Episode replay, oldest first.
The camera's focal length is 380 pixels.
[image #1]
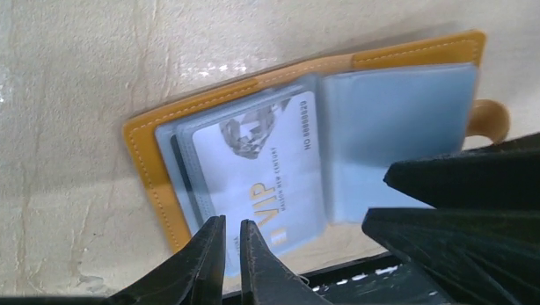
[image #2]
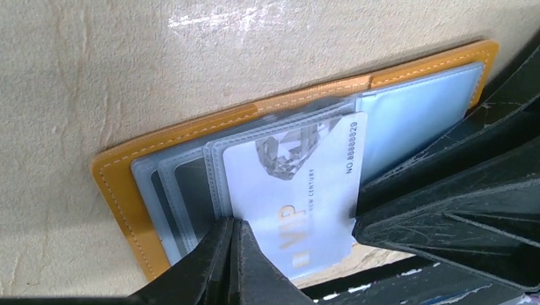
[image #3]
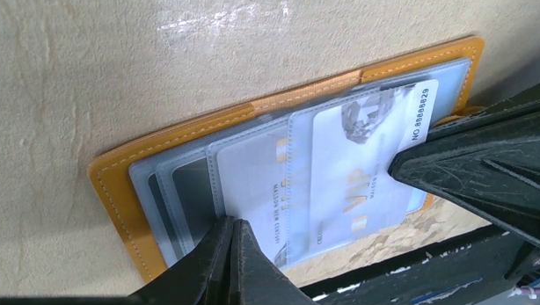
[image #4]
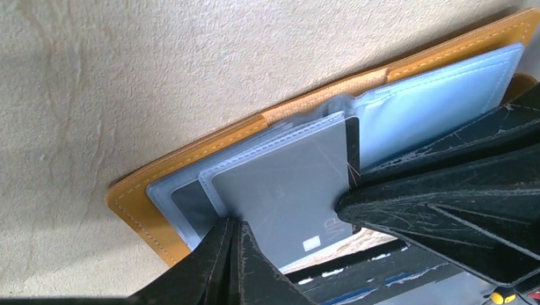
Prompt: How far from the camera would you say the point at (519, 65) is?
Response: 7 inches

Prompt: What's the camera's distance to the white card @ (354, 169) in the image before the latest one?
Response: 7 inches

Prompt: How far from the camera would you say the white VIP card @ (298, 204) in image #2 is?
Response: 6 inches

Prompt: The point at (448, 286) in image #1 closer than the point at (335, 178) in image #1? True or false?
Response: True

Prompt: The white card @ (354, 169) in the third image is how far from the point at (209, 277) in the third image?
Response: 4 inches

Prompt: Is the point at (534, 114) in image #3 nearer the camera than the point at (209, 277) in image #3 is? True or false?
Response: False

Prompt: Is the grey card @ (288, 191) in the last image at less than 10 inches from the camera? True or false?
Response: True

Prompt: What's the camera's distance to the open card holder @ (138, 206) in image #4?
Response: 5 inches

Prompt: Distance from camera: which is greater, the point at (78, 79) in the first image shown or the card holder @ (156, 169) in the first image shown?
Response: The card holder @ (156, 169) in the first image shown

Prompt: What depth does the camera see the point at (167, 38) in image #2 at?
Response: 4 inches

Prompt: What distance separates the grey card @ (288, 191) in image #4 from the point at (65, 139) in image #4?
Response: 3 inches

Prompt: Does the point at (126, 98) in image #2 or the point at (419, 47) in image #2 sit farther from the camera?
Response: The point at (419, 47) in image #2

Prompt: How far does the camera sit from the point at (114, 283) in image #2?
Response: 6 inches

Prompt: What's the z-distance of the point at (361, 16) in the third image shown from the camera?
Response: 5 inches

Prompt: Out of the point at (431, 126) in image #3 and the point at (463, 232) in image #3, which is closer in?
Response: The point at (431, 126) in image #3

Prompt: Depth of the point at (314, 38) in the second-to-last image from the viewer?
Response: 5 inches

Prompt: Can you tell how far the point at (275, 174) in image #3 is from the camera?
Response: 6 inches

